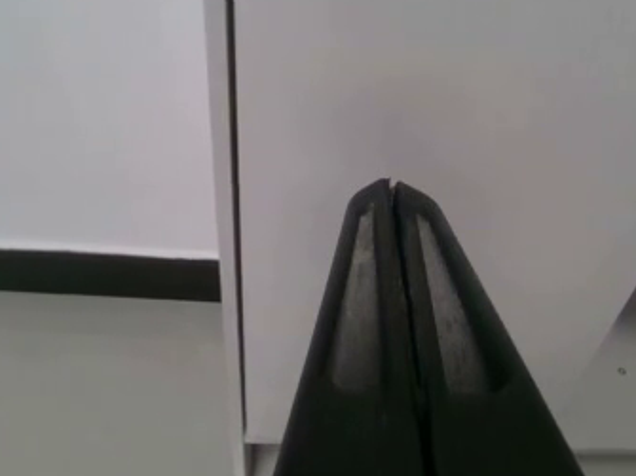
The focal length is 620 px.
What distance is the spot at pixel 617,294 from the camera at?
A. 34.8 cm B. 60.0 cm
A
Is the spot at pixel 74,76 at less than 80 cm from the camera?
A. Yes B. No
A
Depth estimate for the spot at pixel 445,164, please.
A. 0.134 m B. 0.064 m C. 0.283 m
C
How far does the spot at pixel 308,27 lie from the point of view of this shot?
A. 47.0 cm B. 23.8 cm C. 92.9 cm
B
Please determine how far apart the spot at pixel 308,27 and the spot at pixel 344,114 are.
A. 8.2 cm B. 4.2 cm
B
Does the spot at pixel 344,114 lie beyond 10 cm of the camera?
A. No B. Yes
B
